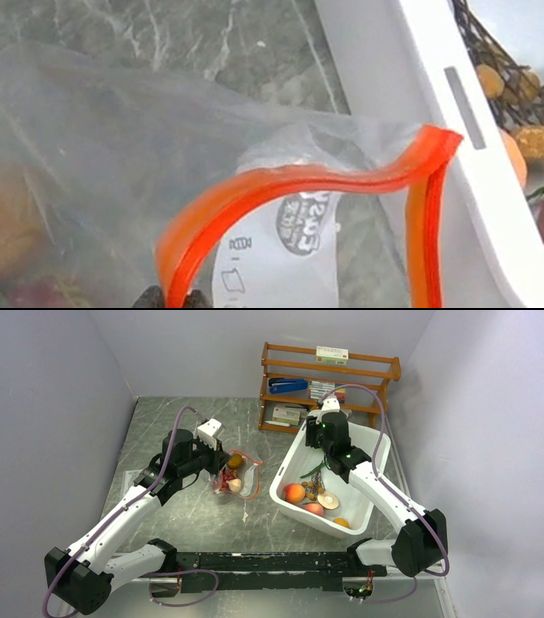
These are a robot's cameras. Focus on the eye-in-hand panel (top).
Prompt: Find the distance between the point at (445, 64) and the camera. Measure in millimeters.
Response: It's 288 millimeters away.

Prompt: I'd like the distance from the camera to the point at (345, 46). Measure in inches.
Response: That's 16.6 inches.

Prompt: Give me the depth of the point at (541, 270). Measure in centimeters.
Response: It's 26.1 centimeters away.

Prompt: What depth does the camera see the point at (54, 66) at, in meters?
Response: The depth is 0.399 meters.

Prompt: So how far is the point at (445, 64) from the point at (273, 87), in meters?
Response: Estimated: 0.161 meters.

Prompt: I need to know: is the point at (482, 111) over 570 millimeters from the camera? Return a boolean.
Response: false

